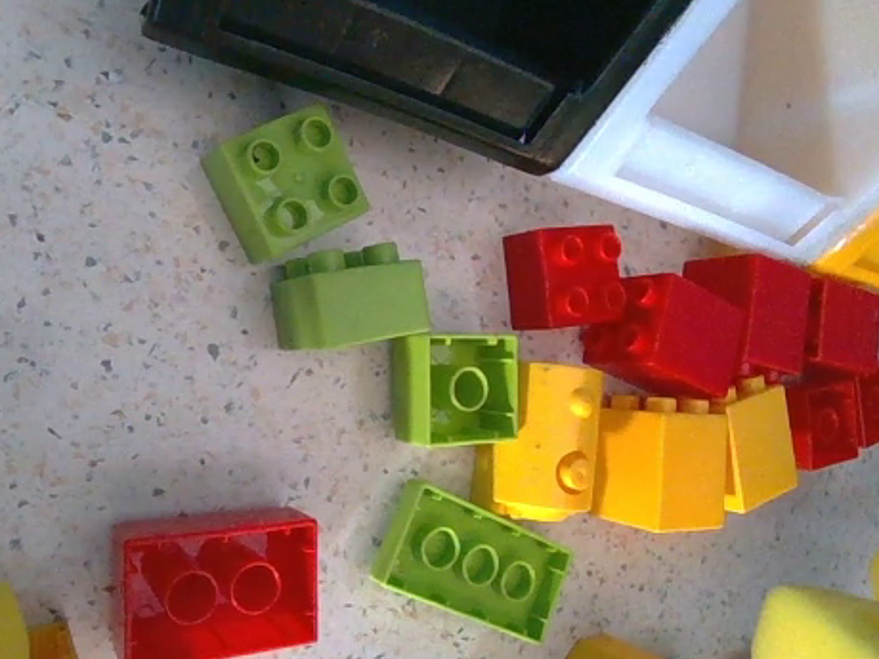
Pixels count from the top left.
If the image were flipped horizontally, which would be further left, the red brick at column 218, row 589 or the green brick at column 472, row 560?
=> the green brick
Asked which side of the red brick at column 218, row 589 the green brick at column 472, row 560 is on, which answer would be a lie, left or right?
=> left
